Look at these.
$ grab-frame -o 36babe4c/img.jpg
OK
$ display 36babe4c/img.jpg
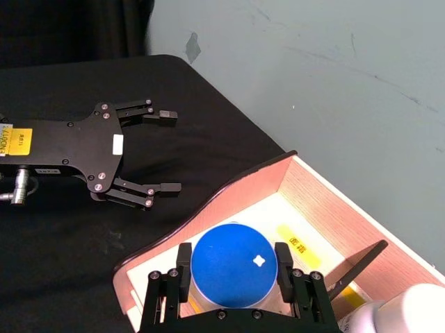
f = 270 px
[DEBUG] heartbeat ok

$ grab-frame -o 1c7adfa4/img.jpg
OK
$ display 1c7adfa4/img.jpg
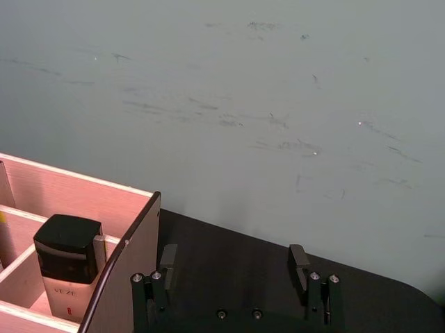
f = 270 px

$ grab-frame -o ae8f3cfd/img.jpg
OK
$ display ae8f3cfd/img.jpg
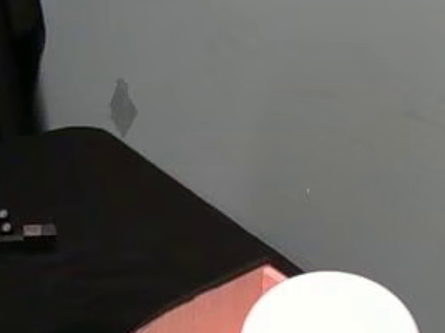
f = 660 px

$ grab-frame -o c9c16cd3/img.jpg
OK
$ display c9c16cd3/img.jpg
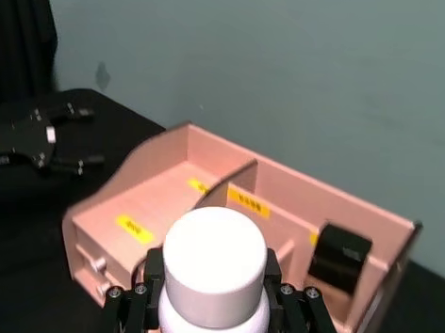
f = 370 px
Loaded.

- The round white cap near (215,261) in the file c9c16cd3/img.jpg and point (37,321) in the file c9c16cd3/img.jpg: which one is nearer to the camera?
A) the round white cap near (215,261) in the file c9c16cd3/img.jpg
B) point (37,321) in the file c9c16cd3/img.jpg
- A
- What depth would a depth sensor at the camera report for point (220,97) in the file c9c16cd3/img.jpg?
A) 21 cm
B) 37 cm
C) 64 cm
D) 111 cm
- C
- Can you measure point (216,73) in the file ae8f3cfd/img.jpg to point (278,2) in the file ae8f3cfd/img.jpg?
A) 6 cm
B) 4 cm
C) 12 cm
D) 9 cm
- C
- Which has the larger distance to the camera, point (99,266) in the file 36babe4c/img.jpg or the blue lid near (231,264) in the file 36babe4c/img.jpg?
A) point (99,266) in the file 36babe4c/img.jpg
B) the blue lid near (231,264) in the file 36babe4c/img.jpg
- A
